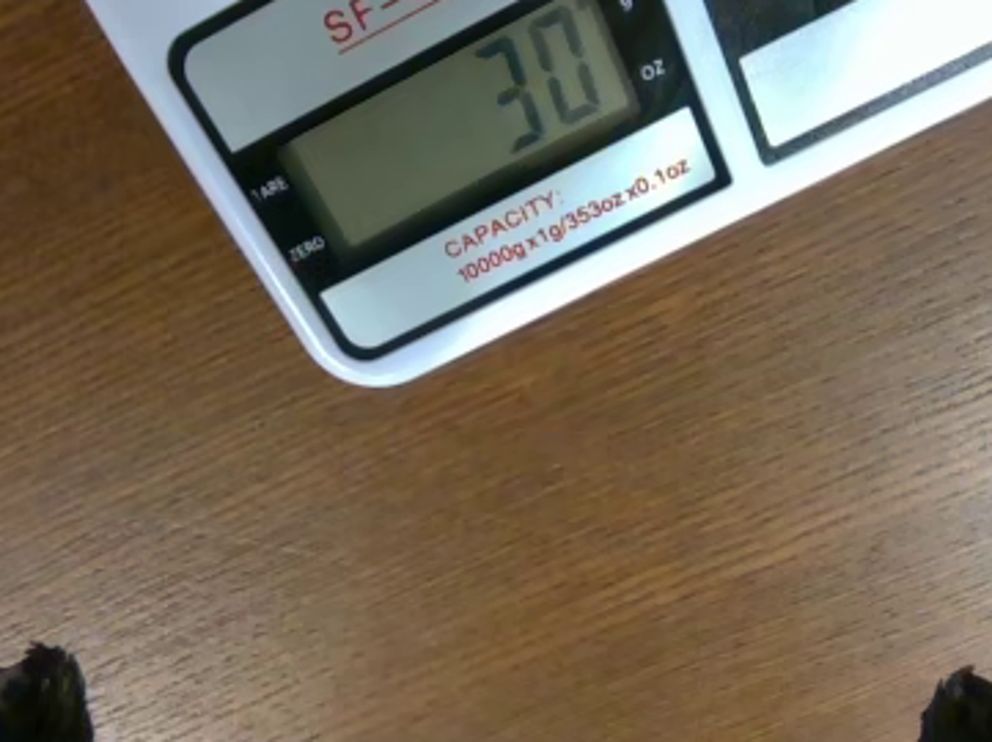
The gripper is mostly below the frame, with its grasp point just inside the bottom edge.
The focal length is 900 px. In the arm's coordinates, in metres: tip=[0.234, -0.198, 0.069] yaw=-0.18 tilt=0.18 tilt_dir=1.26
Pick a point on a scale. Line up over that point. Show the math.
Scale: at (485, 94)
Spot straight below the gripper: (510, 461)
Gap right in the picture ≈ -0.004 m
Gap up in the picture ≈ 0.066 m
Picture right, in the arm's axes = (cos(yaw), sin(yaw)) = (cos(-0.18), sin(-0.18)) = (0.984, -0.179)
Picture up, in the arm's axes = (-sin(yaw), cos(yaw)) = (0.179, 0.984)
Move = gap right × picture right + gap up × picture up = -0.004 × (0.984, -0.179) + 0.066 × (0.179, 0.984) = (0.008, 0.066) m
New position = tip + move = (0.234, -0.198) + (0.008, 0.066) = (0.242, -0.132) m
Distance to move = √(0.008² + 0.066²) = 0.066 m
Already lined up (within 0.02 m)? 0.066 ≥ 0.02, so no
